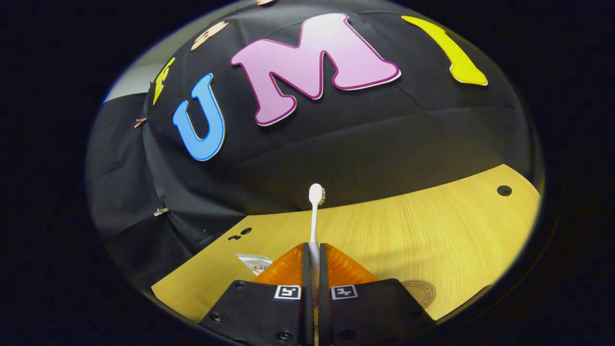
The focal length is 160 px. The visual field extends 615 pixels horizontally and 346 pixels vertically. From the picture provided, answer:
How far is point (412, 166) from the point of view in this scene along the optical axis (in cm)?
32.7

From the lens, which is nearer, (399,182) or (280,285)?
(280,285)

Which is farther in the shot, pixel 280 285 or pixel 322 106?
pixel 322 106

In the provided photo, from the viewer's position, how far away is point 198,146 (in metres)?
0.455

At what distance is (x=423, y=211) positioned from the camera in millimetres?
269

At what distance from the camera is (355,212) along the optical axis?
398mm

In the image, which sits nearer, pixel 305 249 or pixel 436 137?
pixel 305 249

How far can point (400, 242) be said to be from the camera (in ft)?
0.740

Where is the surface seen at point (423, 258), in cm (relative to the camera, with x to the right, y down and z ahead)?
(18.3, 14.7, 16.3)

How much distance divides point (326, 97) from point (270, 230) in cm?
46.4

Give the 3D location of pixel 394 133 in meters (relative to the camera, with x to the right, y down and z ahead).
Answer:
(0.195, -0.113, 0.298)

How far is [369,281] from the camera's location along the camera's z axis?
69mm

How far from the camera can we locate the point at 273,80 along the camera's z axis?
0.291 m

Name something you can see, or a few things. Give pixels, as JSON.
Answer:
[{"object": "coaster", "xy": [419, 291]}, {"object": "toothbrush", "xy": [314, 211]}]

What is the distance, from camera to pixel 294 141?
0.375 m

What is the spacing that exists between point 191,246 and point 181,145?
727mm

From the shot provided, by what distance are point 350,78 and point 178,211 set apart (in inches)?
40.87

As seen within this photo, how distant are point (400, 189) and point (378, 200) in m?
0.074
